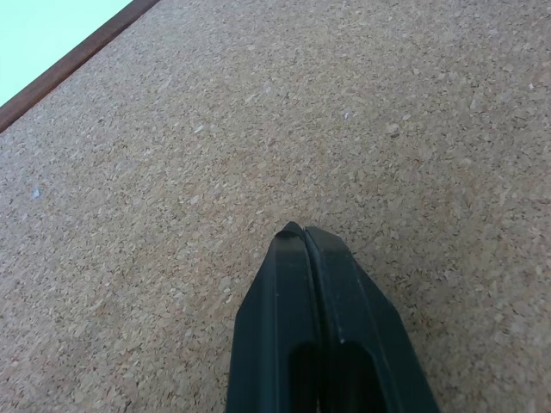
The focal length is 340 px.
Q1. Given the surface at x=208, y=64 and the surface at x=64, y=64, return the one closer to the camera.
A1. That's the surface at x=208, y=64.

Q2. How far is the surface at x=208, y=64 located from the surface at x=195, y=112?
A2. Approximately 3.4 centimeters.

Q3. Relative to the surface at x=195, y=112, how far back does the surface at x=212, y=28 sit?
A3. Around 3.3 centimeters, I think.

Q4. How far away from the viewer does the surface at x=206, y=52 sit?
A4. Estimated at 17.6 centimeters.

